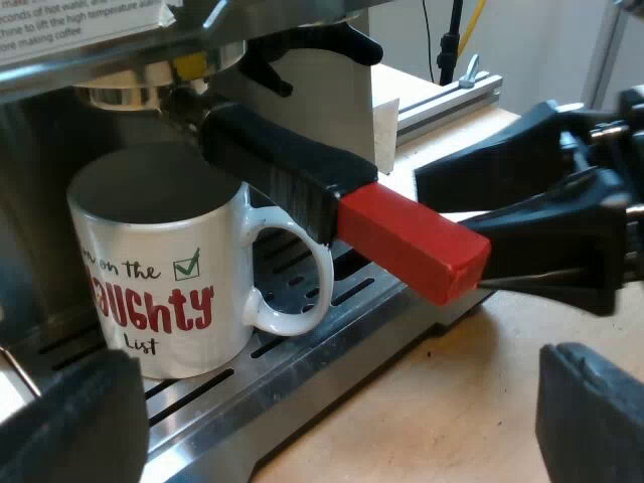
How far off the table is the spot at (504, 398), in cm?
0.0
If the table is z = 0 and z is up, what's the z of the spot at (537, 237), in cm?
16.0
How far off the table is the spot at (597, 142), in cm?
18.4
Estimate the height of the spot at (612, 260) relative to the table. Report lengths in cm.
15.9
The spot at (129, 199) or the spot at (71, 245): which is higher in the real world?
spot at (129, 199)
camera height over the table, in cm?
29.6
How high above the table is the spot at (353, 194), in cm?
19.4
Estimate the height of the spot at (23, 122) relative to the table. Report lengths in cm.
17.2
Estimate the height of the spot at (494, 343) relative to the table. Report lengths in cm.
0.0
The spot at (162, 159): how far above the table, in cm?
14.7
